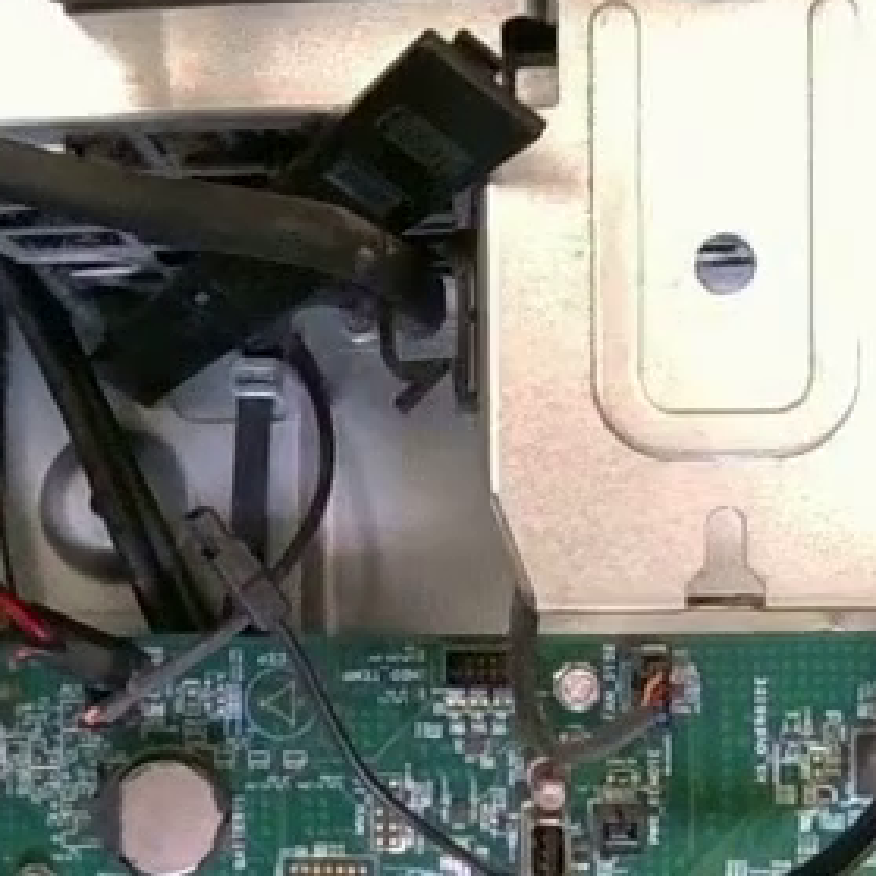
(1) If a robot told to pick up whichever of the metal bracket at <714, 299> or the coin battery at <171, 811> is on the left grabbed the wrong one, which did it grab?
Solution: The metal bracket.
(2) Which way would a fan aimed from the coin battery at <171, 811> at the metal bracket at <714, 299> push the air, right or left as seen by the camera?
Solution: Right.
